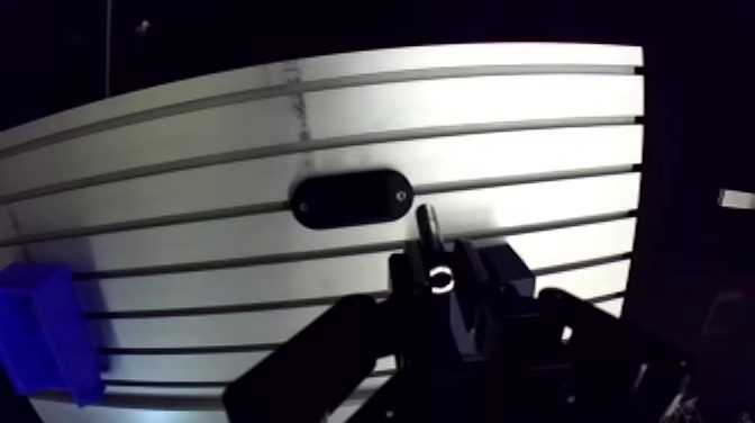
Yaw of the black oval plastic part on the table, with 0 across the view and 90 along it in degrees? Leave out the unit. 5
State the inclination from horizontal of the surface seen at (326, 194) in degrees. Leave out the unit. 6
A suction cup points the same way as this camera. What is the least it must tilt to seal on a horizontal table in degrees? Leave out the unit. 20
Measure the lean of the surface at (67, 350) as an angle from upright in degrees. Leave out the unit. 4
